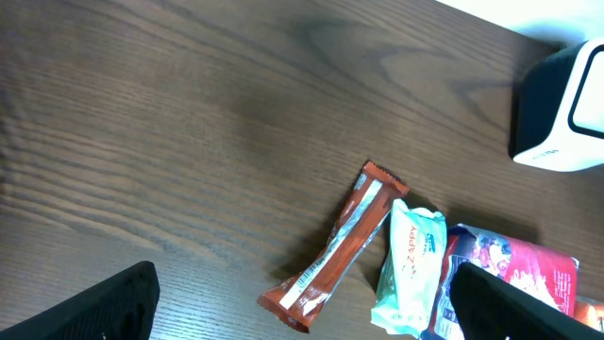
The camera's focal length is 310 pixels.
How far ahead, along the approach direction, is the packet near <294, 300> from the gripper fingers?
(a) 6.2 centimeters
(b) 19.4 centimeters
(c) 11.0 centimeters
c
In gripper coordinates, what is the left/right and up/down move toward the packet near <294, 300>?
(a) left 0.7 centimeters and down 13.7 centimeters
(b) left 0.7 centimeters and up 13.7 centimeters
a
